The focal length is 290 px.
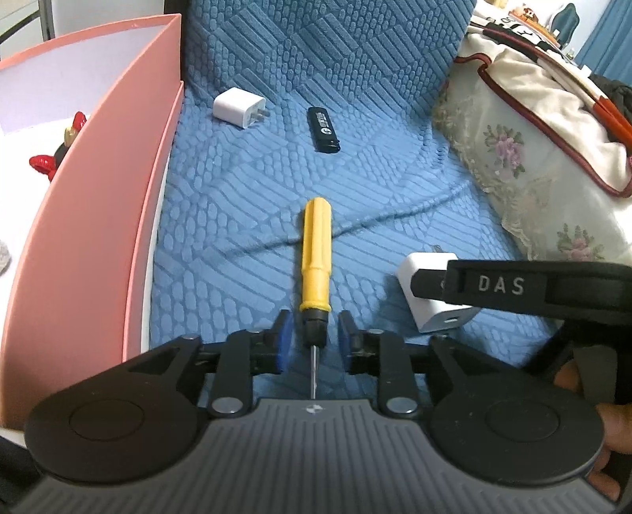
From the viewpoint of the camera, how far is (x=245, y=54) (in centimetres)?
27.9

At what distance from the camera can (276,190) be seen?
0.256 metres

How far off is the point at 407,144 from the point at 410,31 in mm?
160

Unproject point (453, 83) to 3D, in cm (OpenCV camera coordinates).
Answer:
(20.3, -24.7, 35.7)

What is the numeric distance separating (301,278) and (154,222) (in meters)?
0.126

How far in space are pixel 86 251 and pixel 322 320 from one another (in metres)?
0.131

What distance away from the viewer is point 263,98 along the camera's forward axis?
0.297 m

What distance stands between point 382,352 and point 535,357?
230 mm

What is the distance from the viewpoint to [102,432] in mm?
41

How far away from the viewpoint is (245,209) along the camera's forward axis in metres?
0.236

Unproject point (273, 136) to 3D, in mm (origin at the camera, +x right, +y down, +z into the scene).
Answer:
(-46, -121, 300)

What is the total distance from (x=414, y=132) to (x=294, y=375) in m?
0.350

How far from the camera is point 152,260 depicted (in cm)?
19.7

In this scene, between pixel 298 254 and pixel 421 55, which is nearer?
pixel 298 254

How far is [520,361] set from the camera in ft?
0.682

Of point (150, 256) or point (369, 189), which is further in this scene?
point (369, 189)

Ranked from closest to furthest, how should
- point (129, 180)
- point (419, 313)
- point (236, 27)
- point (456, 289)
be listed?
point (456, 289) < point (129, 180) < point (419, 313) < point (236, 27)

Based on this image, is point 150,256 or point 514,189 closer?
point 150,256

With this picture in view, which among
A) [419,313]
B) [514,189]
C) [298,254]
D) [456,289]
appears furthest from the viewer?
[514,189]

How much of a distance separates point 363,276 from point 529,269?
146 millimetres

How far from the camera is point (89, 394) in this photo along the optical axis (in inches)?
2.03

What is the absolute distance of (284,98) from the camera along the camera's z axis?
332 millimetres

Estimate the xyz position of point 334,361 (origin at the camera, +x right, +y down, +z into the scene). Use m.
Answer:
(0.012, 0.072, 0.183)
